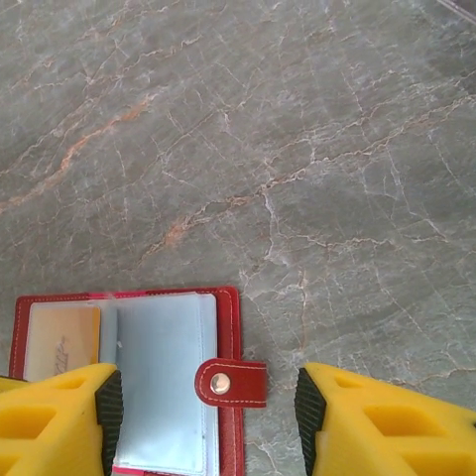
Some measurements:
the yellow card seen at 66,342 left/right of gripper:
left
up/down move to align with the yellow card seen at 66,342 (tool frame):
down: 10 cm
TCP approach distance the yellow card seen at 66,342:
12 cm
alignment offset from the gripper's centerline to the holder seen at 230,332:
right: 1 cm, down: 7 cm
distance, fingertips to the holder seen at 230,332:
12 cm
